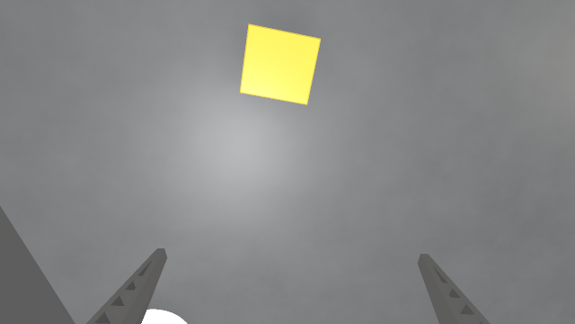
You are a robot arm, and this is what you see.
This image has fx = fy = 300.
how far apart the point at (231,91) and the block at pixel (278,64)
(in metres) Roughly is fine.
approx 0.06m

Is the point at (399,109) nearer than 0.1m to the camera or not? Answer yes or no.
No

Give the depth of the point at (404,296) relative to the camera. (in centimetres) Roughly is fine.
The depth is 38cm.

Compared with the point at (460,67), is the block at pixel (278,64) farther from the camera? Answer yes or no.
No

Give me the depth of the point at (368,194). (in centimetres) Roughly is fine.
It's about 32cm away.

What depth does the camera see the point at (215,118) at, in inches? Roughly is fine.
The camera is 11in from the point at (215,118).

